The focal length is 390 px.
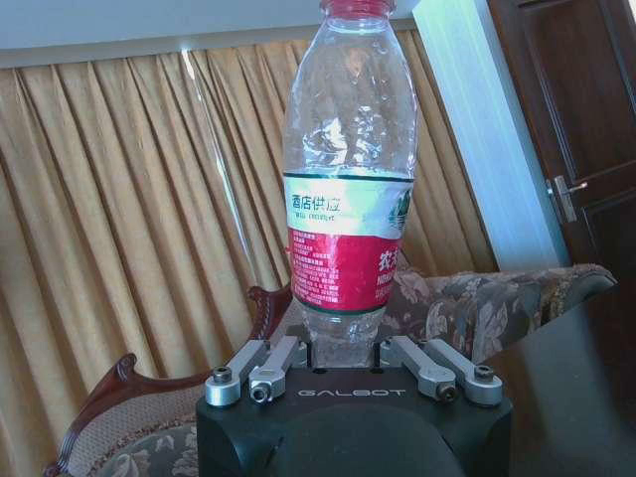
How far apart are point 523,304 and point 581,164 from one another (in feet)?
4.04

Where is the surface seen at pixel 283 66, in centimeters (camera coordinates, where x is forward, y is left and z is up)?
(251.6, 23.2, 114.7)

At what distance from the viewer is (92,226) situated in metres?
1.96

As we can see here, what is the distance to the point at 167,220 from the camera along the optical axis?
209.9cm

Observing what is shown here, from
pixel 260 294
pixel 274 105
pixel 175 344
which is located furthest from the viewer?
pixel 274 105

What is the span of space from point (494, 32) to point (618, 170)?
3.138 ft

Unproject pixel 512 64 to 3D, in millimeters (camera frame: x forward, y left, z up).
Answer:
(1941, -964, 899)

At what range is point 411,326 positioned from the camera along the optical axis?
1.60 m

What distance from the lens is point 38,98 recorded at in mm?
1938

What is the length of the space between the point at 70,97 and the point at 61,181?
17.26 inches

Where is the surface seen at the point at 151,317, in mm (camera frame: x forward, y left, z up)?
(2015, 870, -383)

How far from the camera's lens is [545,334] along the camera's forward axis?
2.274 ft

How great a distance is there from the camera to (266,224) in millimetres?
2329

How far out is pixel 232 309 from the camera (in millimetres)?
2162

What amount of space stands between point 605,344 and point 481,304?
73.6 cm

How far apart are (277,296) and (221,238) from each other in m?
0.61

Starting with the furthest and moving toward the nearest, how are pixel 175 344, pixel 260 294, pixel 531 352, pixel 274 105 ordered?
pixel 274 105
pixel 175 344
pixel 260 294
pixel 531 352

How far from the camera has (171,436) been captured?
1275mm

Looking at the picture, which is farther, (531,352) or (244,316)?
(244,316)

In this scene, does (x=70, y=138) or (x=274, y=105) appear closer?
(x=70, y=138)

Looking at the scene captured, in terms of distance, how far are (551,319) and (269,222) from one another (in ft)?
5.18

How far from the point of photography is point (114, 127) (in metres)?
2.06

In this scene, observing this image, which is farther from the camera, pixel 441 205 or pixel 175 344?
pixel 441 205
